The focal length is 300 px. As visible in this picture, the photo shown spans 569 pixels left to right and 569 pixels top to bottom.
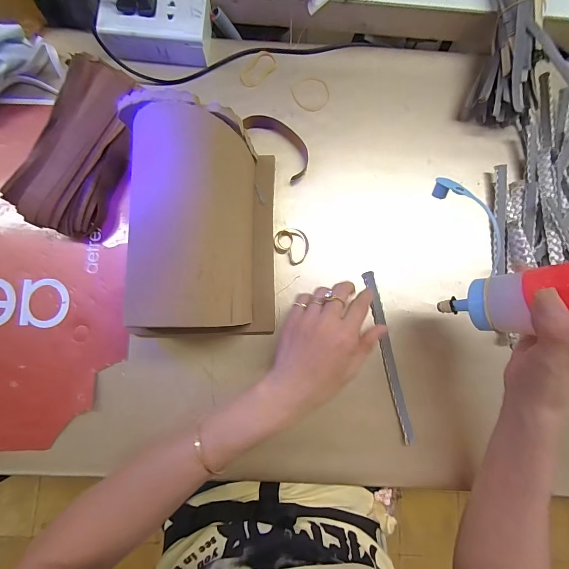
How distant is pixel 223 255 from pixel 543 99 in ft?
1.424

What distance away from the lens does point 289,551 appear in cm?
28.2

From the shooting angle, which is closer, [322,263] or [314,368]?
[314,368]

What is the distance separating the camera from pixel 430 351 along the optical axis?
0.355 m

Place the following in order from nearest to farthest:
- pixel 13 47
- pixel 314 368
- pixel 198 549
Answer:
pixel 314 368 → pixel 198 549 → pixel 13 47

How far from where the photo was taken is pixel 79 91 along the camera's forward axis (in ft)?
1.043

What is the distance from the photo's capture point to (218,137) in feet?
0.899

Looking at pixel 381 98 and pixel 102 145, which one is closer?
pixel 102 145

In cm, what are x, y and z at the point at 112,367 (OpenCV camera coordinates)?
(-19.1, 9.2, 33.5)

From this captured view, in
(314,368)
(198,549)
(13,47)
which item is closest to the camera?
(314,368)

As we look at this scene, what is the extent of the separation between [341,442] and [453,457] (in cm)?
12.6

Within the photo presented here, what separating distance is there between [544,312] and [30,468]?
48.3 centimetres

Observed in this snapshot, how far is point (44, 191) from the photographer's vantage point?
1.032 ft

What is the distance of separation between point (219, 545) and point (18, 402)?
0.263 m

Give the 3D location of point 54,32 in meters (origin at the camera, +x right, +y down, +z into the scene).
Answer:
(-0.291, -0.318, 0.380)

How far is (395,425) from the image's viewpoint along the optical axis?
13.10 inches

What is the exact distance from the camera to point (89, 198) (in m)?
0.330

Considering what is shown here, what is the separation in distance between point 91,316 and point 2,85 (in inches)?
11.66

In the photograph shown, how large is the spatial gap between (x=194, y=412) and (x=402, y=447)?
0.762 feet

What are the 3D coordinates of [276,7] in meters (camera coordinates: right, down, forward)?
(-0.010, -0.340, 0.370)

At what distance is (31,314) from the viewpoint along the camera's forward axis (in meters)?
0.343

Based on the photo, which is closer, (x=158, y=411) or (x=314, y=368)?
(x=314, y=368)

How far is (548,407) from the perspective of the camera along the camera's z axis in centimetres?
23.2
